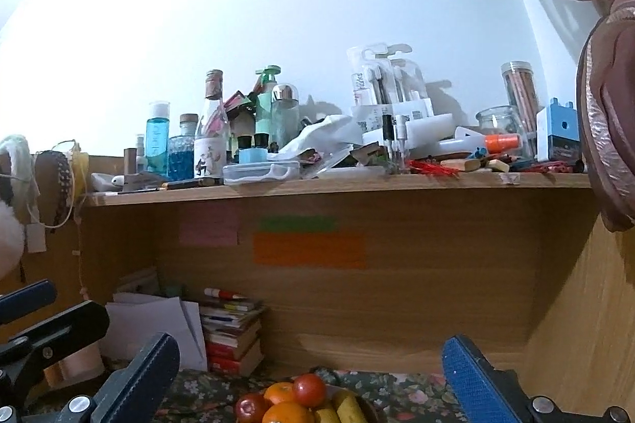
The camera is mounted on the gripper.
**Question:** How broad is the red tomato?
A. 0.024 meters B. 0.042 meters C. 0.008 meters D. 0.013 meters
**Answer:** B

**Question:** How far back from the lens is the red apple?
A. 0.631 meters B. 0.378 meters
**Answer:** B

